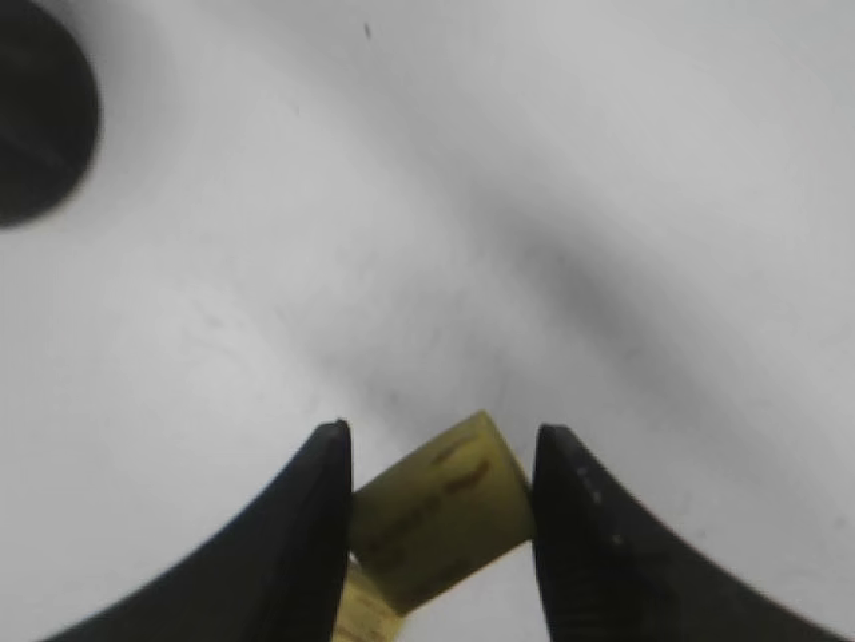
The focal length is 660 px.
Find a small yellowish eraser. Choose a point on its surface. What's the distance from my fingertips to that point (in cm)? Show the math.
Where the fingertips would meet: pixel (442, 492), depth ≈ 12.0 cm
Small yellowish eraser: pixel (446, 511), depth ≈ 10.8 cm
Ahead = object depth − fingertip depth = 10.8 − 12.0 = -1.2 cm
Right of the fingertips ≈ 0.0 cm
Down from the fingertips ≈ 0.0 cm
Straight-line distance = √(ahead² + right² + down²) = √((-1.2)² + 0.0² + 0.0²) = 1.2 cm
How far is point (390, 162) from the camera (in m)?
0.216
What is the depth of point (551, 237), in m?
0.218
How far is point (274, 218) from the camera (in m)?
0.218
